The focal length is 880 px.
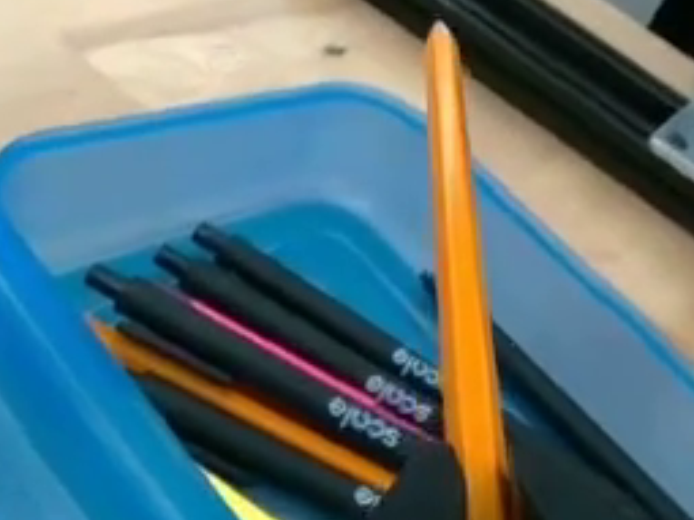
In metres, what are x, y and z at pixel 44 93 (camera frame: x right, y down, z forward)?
(-0.099, -0.054, 0.301)

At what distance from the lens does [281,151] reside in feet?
0.91

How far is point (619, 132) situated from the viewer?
1.289ft

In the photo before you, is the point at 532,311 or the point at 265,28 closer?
the point at 532,311

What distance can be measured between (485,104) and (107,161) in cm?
22.5

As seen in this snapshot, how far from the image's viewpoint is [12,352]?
18.5cm

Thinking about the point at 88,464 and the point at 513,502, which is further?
the point at 88,464

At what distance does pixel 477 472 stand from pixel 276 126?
0.19 m

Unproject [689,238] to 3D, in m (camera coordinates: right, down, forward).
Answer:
(0.152, -0.009, 0.384)

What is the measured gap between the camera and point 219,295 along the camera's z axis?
0.23 metres

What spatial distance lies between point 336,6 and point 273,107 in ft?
0.57

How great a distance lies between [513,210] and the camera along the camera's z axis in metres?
0.27

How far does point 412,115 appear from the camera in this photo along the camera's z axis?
292 millimetres

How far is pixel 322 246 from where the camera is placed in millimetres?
277

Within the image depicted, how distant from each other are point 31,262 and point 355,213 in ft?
0.42

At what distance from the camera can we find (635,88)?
439mm
